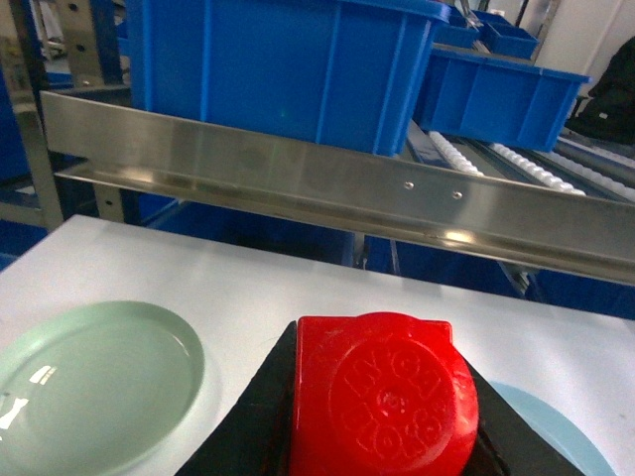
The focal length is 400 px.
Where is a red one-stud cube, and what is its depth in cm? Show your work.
Position in the image: (388, 392)
Edges: (295, 394), (476, 394)
Size in the image = 476 − 295 = 181 px
Actual size ≈ 3.1 cm
Distance from the camera = focal length × actual size / size in the image = 400 × 3.1 / 181 = 6.9 cm
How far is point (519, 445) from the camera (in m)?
0.061
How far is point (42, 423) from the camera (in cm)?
32.1
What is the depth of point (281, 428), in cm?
6.7
